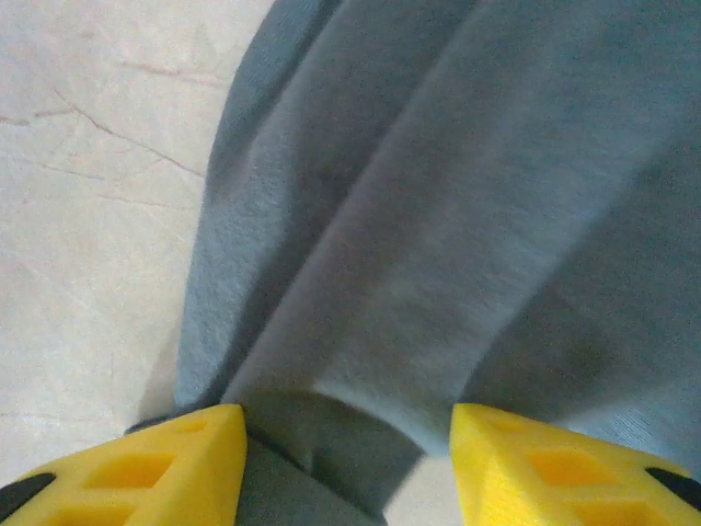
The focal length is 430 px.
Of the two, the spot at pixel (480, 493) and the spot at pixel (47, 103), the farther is the spot at pixel (47, 103).
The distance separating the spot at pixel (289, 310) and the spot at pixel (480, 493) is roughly 53 millimetres.
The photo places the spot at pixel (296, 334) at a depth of 97 millimetres.
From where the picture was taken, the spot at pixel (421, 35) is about 94 millimetres away.
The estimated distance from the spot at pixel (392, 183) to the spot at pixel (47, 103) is 85 millimetres.
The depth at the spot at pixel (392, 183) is 95 millimetres.
